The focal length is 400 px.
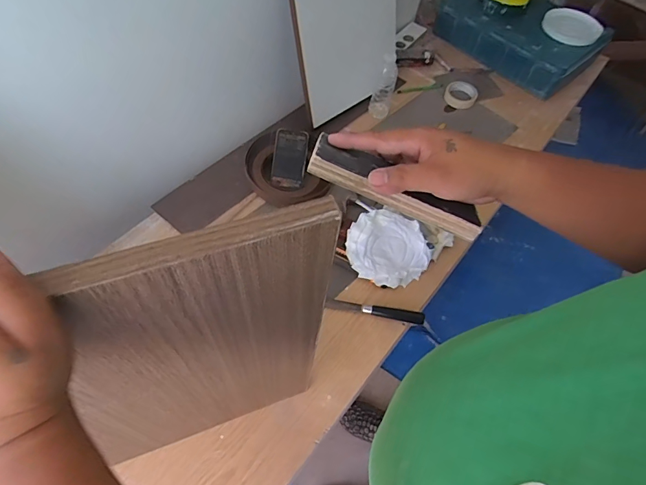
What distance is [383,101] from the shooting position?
116.5 centimetres

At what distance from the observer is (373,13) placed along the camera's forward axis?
127.0cm

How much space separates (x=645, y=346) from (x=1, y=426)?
342mm

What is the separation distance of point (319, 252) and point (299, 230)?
4.4 centimetres

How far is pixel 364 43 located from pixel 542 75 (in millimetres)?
594

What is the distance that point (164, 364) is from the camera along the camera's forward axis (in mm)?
388

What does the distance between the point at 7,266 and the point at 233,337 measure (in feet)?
0.71

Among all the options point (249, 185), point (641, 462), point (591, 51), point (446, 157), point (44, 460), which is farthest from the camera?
point (591, 51)

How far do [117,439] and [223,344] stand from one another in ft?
1.28

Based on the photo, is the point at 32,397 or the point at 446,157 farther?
the point at 446,157

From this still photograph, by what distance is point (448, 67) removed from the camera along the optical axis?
1333 millimetres

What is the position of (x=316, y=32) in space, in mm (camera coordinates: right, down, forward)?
(-21, -732, 1414)

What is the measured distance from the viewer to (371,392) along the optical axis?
4.433ft

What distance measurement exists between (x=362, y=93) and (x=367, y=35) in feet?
0.91

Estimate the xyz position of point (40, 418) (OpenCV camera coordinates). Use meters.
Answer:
(-0.162, 0.101, 0.230)

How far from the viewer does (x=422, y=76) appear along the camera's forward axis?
129.9 cm

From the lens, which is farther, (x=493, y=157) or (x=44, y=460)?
(x=493, y=157)

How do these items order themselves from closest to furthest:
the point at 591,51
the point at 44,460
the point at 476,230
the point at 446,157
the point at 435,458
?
the point at 44,460 → the point at 435,458 → the point at 446,157 → the point at 476,230 → the point at 591,51

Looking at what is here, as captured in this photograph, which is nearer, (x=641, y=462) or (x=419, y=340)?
(x=641, y=462)

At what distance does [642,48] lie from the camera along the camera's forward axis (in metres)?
1.96

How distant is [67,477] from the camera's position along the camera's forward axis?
0.23 meters

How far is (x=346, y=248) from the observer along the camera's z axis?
902 mm

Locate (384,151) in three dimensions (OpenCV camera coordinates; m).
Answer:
(0.058, -0.086, 0.382)
